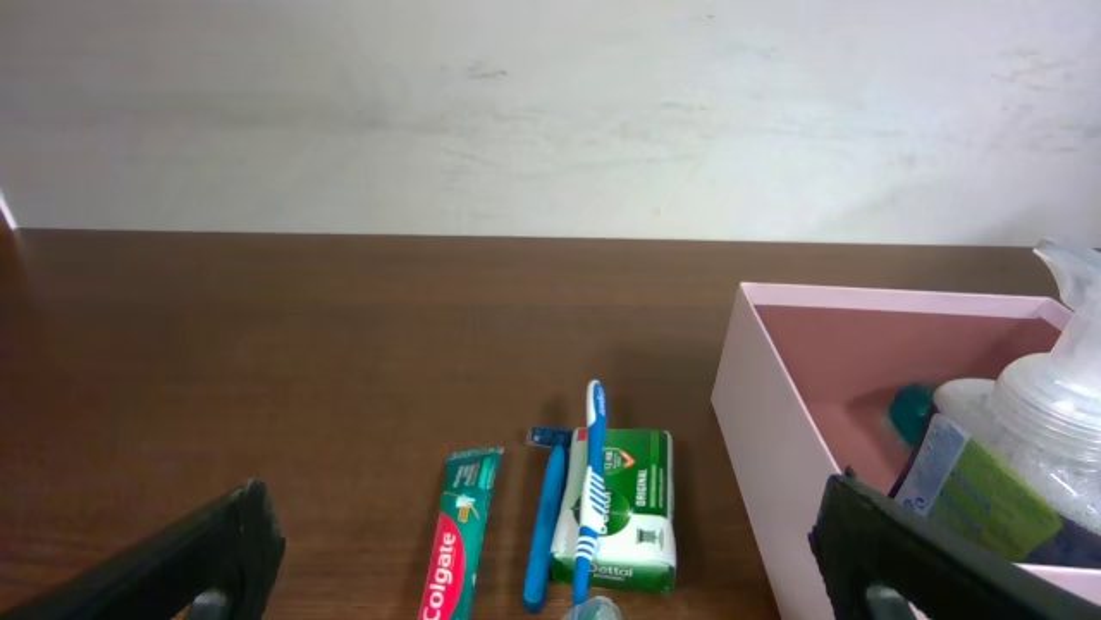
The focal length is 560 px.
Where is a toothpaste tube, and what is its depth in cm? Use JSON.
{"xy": [472, 465], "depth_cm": 31.1}
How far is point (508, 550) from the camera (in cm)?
28.1
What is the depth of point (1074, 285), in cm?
19.6
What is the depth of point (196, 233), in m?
0.598
